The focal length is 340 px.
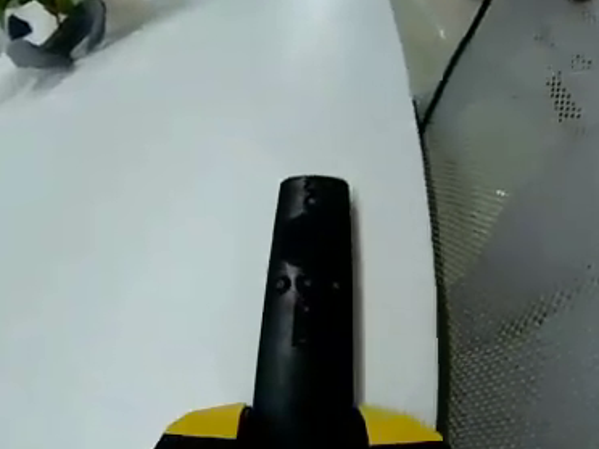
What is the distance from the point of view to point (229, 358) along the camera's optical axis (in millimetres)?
136

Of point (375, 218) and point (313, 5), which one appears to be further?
point (313, 5)

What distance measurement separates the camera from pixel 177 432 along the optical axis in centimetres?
7.9

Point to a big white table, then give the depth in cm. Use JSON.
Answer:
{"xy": [95, 227], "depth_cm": 18.4}

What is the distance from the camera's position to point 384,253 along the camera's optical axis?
0.544ft

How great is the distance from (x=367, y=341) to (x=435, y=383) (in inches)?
1.39

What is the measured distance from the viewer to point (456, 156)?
0.198m

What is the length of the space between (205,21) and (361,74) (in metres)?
0.284

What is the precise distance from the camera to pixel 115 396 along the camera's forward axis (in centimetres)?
12.3

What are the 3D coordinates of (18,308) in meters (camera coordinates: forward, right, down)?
(0.149, -0.170, 0.049)

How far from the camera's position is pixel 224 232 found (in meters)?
0.178

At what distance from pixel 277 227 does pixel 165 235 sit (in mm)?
70

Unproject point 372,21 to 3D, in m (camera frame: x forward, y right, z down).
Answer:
(0.393, 0.097, -0.274)

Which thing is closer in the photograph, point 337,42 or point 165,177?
point 165,177

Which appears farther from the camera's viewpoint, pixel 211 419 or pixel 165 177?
pixel 165 177

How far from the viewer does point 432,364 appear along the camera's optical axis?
0.422 feet

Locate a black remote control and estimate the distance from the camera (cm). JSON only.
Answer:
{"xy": [301, 322], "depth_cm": 11.9}

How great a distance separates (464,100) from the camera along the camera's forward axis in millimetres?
202

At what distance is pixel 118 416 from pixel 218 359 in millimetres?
55
